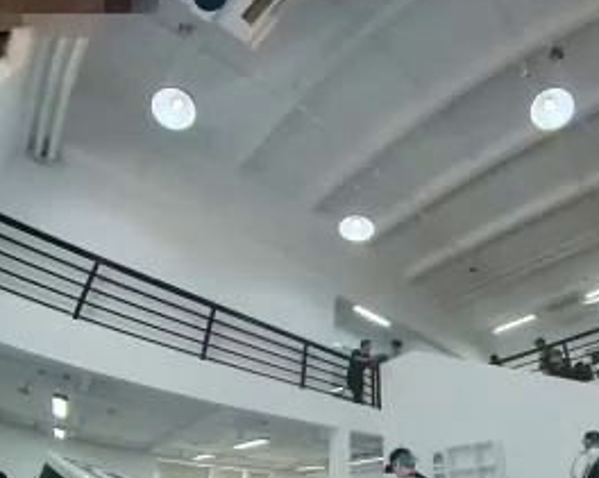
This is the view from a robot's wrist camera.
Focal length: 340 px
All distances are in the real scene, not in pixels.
* **straight-line distance the spot at [343, 288] to the spot at [575, 408]:** 4.58 m
* **sensor-to-spot at [273, 345] distance:** 5.04 m
* **the spot at [380, 107] depth estimate:** 5.19 m
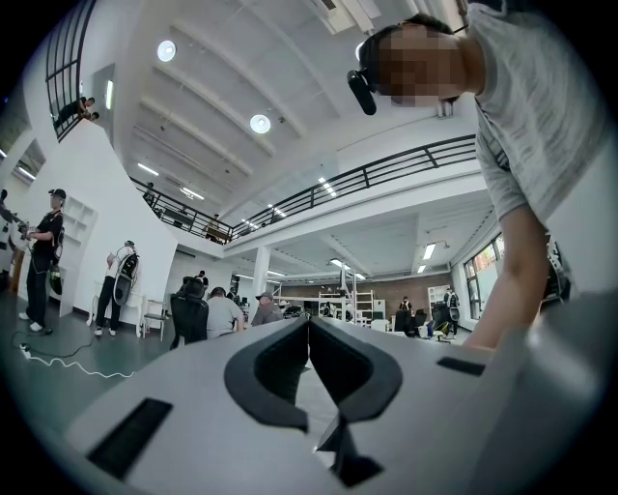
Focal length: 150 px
* **straight-line distance the spot at [332, 149] to the spot at [288, 157]:** 1.78 m
* **sensor-to-spot at [301, 264] distance:** 5.37 m
* **the spot at [436, 241] depth estimate:** 3.07 m
